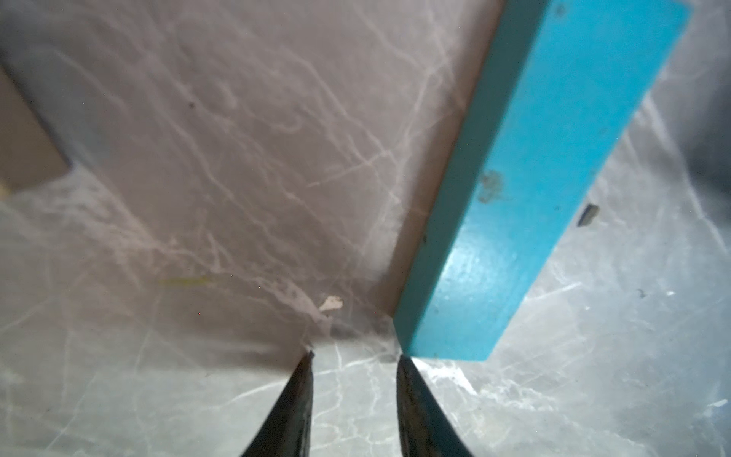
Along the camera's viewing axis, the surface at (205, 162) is 6 cm out.
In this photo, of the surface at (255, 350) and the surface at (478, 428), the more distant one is the surface at (478, 428).
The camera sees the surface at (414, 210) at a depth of 7 cm.
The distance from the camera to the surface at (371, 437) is 12 cm.
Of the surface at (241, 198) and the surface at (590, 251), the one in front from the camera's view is the surface at (241, 198).
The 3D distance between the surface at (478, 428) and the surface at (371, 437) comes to 6 cm.
